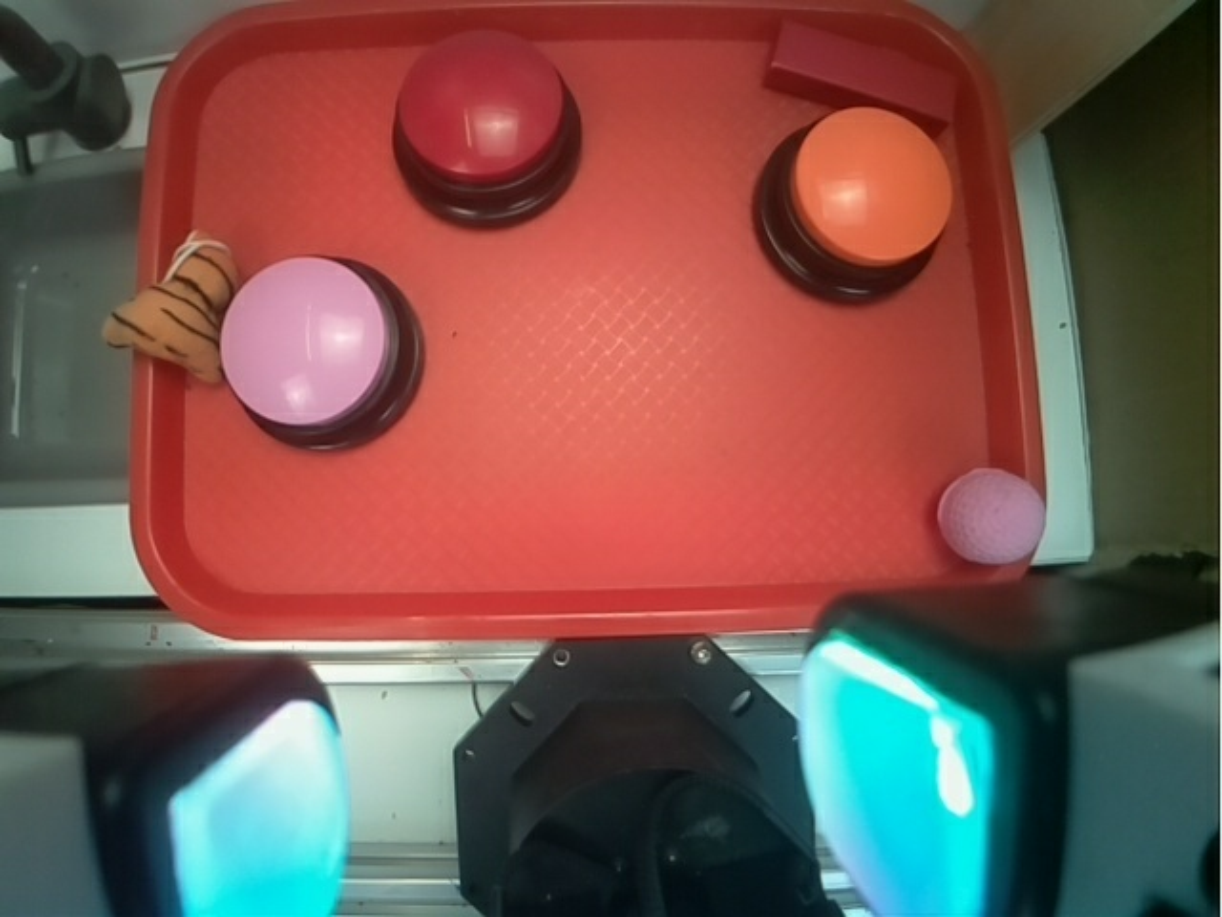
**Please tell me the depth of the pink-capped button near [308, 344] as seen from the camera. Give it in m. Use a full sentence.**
Seen from the camera, the pink-capped button near [308, 344] lies at a depth of 0.251 m.

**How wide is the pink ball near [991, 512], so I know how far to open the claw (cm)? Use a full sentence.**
The width across the pink ball near [991, 512] works out to 4.5 cm.

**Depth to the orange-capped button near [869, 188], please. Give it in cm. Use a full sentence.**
The orange-capped button near [869, 188] lies at roughly 25.6 cm from the camera.

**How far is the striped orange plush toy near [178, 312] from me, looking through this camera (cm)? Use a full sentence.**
In camera coordinates, the striped orange plush toy near [178, 312] has a depth of 25.1 cm.

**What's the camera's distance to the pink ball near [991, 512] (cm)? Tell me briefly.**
The depth of the pink ball near [991, 512] is 26.2 cm.

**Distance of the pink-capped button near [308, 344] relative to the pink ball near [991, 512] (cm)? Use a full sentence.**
The vector from the pink ball near [991, 512] to the pink-capped button near [308, 344] has a length of 29.5 cm.

